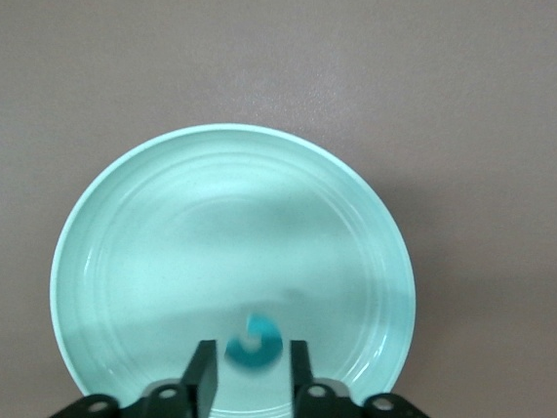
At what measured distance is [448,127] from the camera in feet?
0.69

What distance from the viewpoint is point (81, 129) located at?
214 millimetres

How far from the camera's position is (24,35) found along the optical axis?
0.682 feet

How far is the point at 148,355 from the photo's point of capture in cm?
22.2

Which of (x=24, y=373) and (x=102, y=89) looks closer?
(x=102, y=89)

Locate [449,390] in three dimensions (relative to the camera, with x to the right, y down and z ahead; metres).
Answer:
(0.107, 0.113, 0.232)

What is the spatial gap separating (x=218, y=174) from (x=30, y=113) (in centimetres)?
11.4

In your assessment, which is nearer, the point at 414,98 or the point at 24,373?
the point at 414,98

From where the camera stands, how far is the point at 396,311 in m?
0.20

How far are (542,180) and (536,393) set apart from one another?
0.13 meters

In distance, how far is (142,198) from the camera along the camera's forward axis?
206mm

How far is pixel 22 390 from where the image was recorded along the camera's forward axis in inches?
9.28

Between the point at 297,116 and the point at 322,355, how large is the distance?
0.454 feet

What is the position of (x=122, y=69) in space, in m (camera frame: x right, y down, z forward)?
(-0.086, -0.077, 0.210)

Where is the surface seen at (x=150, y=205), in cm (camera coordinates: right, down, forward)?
(-7.1, -0.2, 20.9)

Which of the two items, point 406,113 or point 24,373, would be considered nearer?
point 406,113

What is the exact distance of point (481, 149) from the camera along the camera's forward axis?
0.21m

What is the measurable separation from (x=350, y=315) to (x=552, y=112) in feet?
0.52

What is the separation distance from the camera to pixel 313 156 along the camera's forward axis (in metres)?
0.19

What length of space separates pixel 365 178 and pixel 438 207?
4.6 centimetres
